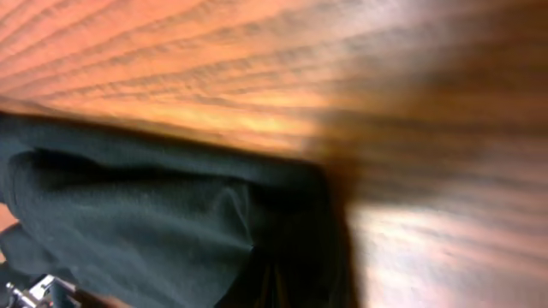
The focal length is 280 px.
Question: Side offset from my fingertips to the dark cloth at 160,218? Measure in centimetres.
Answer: 5.0cm left

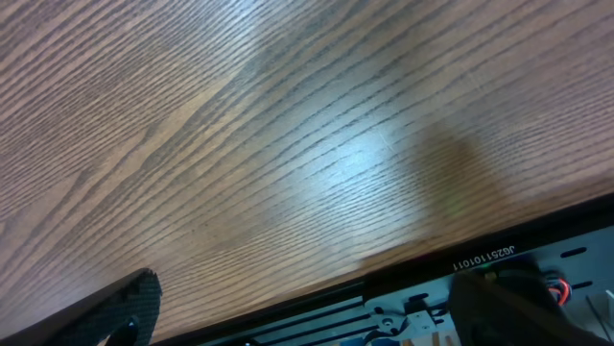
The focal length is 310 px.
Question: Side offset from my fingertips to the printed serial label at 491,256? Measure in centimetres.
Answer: 13.8cm right

